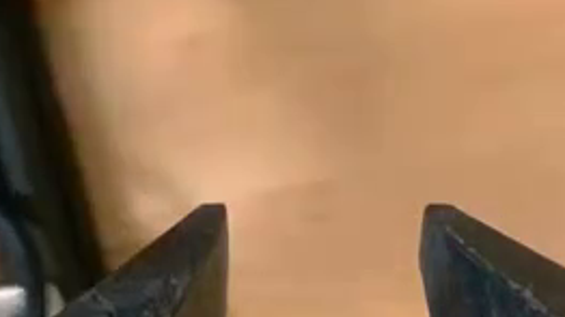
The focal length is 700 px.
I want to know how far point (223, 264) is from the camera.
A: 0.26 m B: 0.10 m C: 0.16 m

B

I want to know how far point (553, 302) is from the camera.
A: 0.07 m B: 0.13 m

A

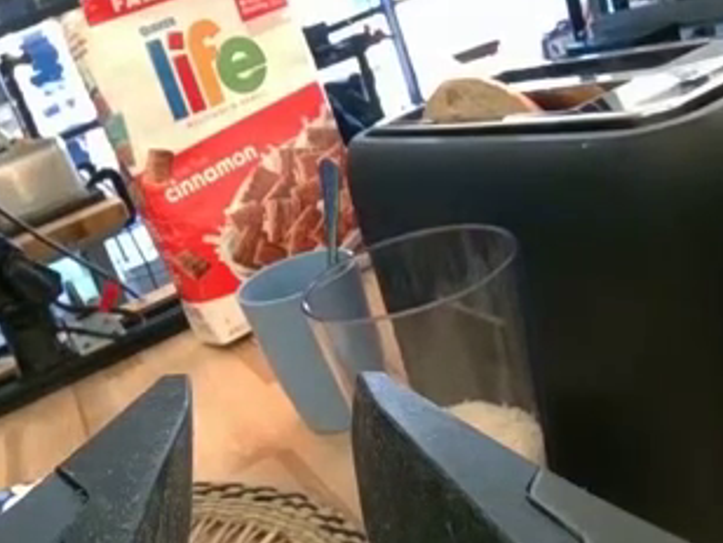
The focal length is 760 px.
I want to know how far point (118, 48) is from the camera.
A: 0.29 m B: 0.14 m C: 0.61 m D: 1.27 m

C

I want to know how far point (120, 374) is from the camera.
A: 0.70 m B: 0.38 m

A

